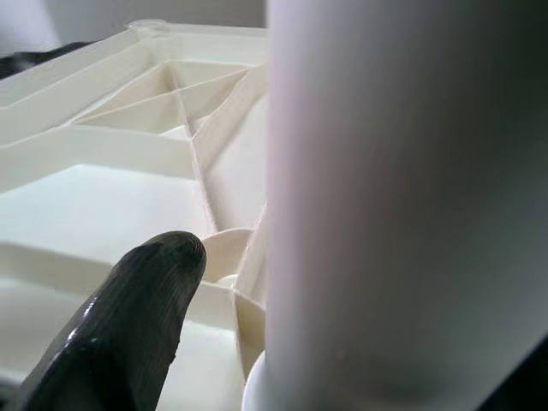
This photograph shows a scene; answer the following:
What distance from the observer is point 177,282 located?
7.7cm

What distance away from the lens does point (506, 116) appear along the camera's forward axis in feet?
0.133

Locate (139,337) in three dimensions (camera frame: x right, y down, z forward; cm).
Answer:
(-2.5, 2.5, 6.3)

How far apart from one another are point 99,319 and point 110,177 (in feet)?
0.706

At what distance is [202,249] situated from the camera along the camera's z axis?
0.093 metres

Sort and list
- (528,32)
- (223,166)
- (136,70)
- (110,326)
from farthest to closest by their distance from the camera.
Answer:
(136,70) → (223,166) → (110,326) → (528,32)

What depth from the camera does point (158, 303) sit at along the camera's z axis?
0.070 metres

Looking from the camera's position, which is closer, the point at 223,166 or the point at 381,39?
the point at 381,39

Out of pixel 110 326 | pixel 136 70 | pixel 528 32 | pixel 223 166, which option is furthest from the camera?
pixel 136 70

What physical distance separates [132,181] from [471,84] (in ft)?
0.811

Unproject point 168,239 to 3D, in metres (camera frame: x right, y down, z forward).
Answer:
(-0.025, 0.009, 0.081)

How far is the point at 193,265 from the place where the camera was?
8.5 cm

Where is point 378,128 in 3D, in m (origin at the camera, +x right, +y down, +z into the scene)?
(0.012, -0.009, 0.041)

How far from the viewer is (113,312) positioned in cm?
6.1

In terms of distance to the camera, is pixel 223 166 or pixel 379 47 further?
pixel 223 166

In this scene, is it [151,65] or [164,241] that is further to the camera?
[151,65]

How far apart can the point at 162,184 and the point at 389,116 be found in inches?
9.23

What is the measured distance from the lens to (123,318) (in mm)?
61

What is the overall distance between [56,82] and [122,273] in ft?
1.178

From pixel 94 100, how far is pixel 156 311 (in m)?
0.348

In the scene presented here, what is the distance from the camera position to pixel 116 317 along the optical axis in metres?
0.061

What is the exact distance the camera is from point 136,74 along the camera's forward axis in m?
0.407
